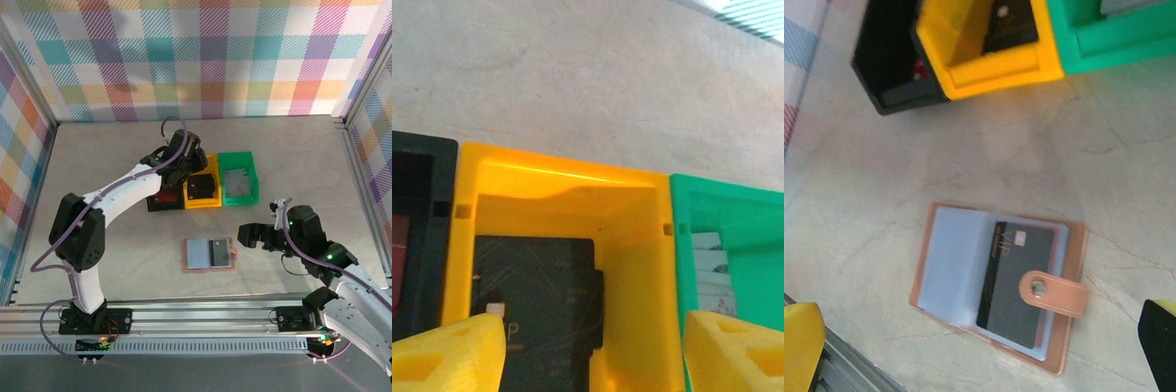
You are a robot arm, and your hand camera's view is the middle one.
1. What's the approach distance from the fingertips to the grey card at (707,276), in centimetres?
16.4 centimetres or so.
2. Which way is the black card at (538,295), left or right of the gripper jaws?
My answer: left.
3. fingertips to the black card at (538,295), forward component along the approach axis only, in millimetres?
Roughly 112 millimetres.
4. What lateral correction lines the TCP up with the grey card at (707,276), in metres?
Roughly 0.096 metres right.
